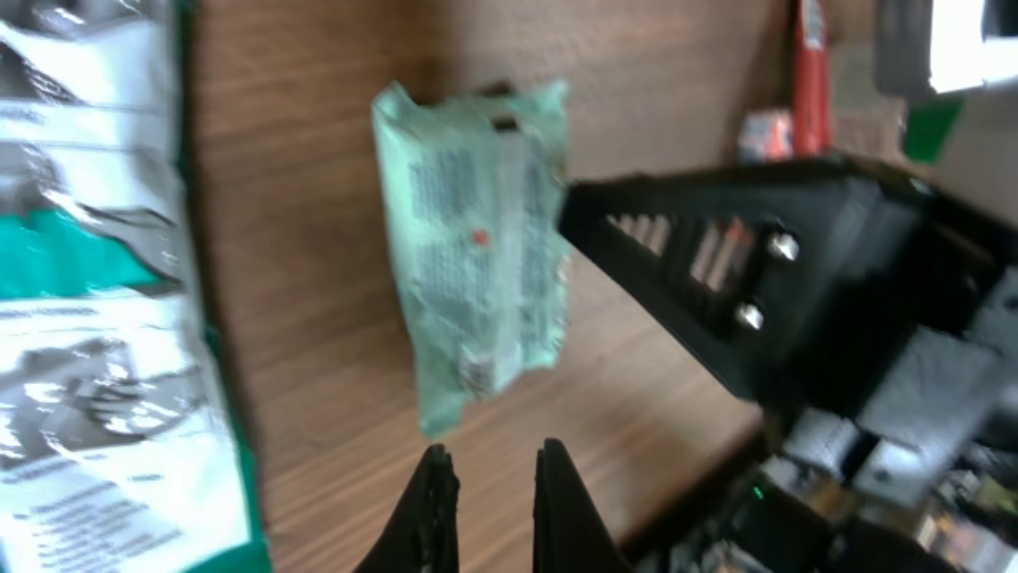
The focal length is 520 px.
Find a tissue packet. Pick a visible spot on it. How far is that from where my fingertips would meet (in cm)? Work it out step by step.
Where the fingertips would meet: at (505, 471), depth ≈ 9.5 cm
Tissue packet: at (471, 152), depth ≈ 16.4 cm
Ahead = object depth − fingertip depth = 16.4 − 9.5 = 6.9 cm
Right of the fingertips ≈ -1.1 cm
Down from the fingertips ≈ -7.7 cm
Total distance = √(ahead² + right² + down²) = √(6.9² + (-1.1)² + (-7.7)²) = 10.4 cm
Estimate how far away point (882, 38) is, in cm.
14.0
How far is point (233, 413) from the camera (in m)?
0.167
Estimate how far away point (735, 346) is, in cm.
14.1
